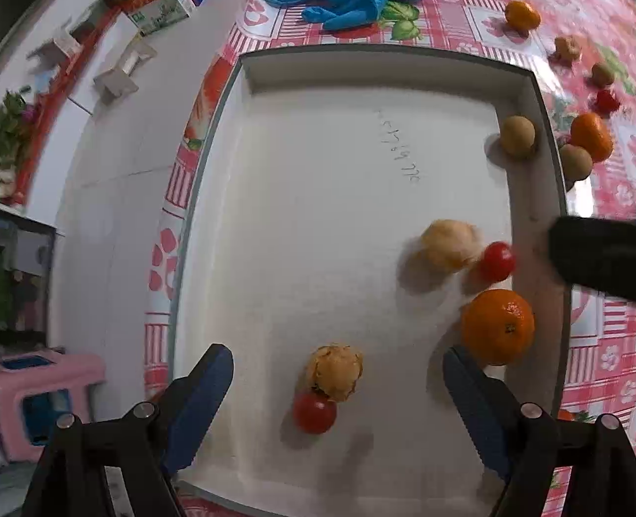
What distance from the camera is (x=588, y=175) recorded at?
13.8cm

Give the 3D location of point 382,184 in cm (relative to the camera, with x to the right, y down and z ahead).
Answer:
(3.8, -4.5, 17.6)

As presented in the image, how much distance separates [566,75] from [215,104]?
29.8 cm

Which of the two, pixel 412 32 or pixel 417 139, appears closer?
pixel 417 139

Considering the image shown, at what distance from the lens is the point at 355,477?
0.147m

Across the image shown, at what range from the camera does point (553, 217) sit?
134 mm

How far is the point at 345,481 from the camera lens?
0.484 feet

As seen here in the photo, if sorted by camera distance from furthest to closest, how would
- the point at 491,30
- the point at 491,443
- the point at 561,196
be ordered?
the point at 491,30 > the point at 561,196 > the point at 491,443

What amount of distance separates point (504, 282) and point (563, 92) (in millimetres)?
184

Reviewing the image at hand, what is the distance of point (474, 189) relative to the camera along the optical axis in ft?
0.540

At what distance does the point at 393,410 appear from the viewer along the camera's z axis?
15.1 centimetres

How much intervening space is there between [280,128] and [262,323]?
0.426ft

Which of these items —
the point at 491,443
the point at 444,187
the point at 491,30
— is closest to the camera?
the point at 491,443

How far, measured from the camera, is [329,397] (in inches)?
5.60

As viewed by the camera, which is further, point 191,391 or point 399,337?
point 399,337

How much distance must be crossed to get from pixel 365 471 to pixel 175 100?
1257 millimetres

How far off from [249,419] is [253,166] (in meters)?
0.162

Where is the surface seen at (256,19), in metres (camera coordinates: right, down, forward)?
(-0.062, -0.227, 0.221)

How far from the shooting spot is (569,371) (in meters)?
0.134

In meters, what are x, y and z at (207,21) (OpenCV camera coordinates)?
(-0.561, -1.149, 1.083)

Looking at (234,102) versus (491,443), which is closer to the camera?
(491,443)

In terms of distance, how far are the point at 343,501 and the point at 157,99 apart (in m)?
1.362

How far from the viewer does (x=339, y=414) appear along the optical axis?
0.513 ft
